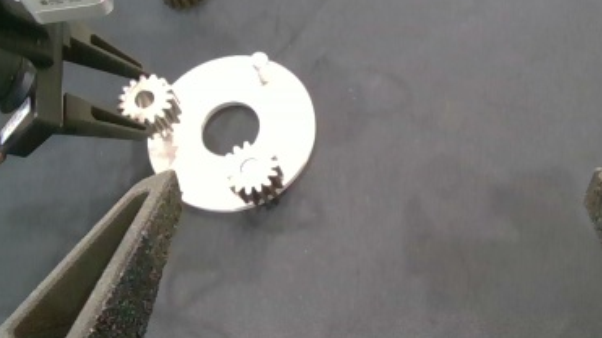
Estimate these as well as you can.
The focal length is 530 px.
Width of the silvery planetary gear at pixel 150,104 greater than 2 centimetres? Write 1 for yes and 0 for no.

1

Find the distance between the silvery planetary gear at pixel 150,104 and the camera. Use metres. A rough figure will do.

0.40

